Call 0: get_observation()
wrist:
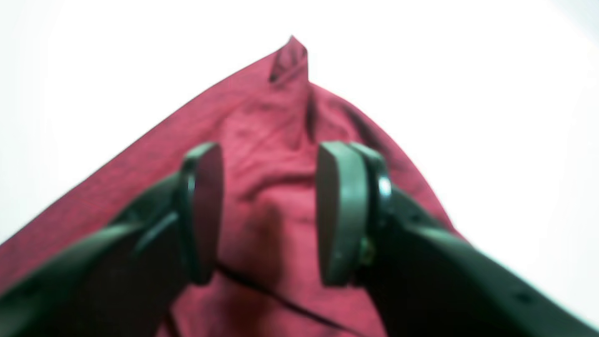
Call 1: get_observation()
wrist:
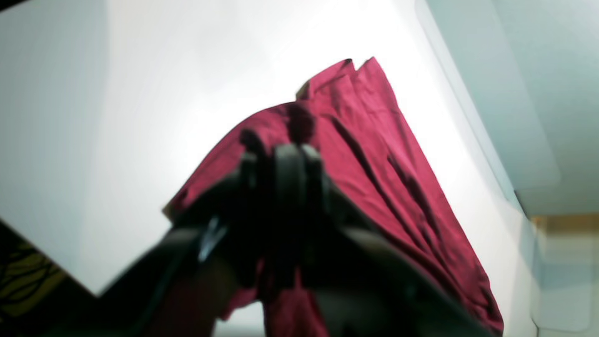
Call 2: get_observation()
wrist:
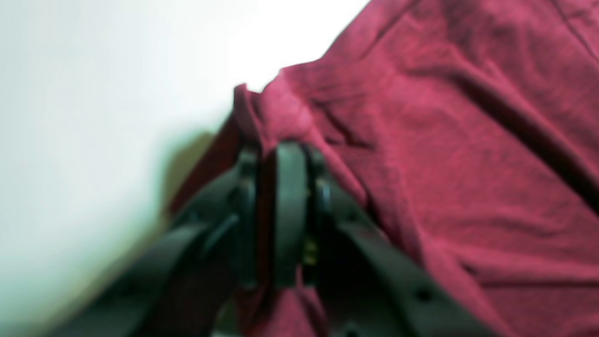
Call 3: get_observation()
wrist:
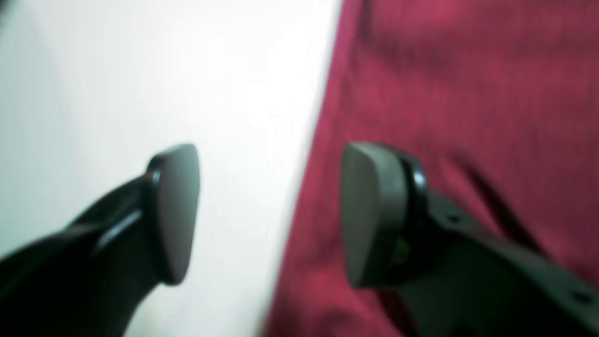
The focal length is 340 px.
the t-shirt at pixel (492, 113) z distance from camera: 19.7cm
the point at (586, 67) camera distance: 20.3cm
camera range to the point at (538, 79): 20.2cm
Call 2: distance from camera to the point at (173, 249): 7.1cm
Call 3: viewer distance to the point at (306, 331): 16.7cm
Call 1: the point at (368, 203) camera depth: 49.9cm
